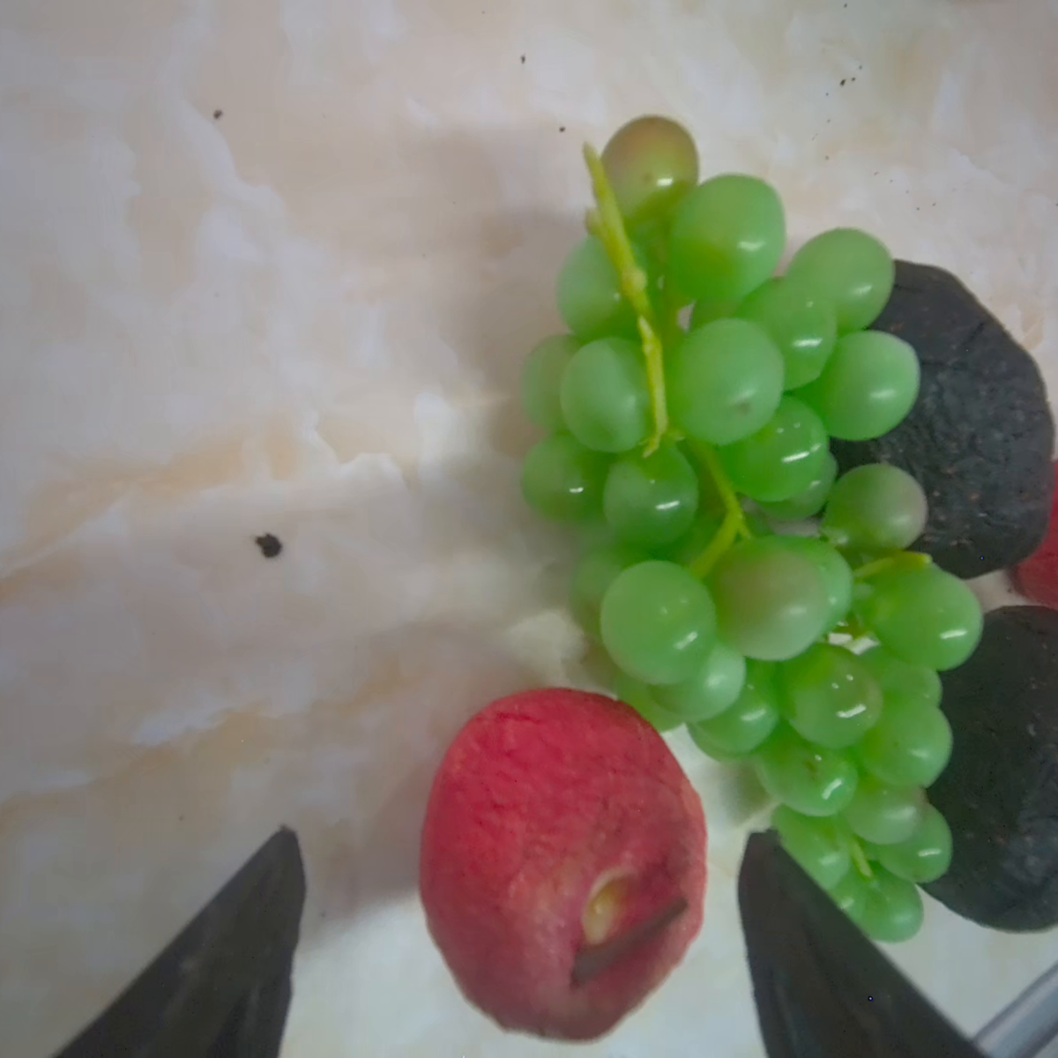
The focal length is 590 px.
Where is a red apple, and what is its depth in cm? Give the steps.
Pixel: (564, 839)
Endpoints: (421, 848), (704, 879)
Size in pixels = √((704 - 421)² + (879 - 848)²) = 285 px
Physical size ≈ 4.9 cm
Depth = focal length · physical size / size in pixels = 590 · 4.9 / 285 = 10.1 cm
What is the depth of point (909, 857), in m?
0.139
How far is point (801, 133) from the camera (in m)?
0.177
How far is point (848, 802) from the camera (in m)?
0.124
